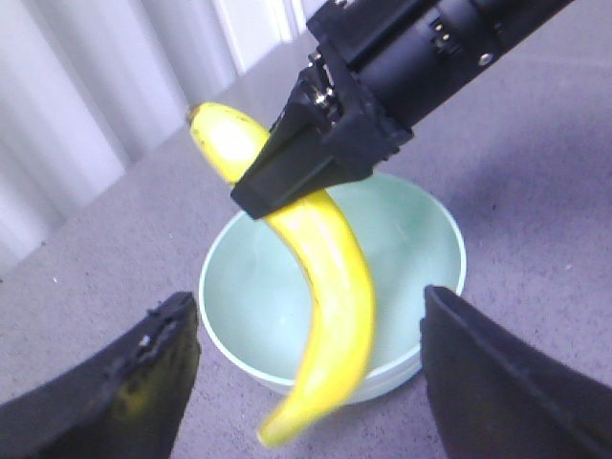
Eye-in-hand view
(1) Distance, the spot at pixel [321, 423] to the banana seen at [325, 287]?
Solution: 14.3cm
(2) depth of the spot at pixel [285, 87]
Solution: 73.3cm
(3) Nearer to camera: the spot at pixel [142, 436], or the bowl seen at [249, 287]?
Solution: the spot at pixel [142, 436]
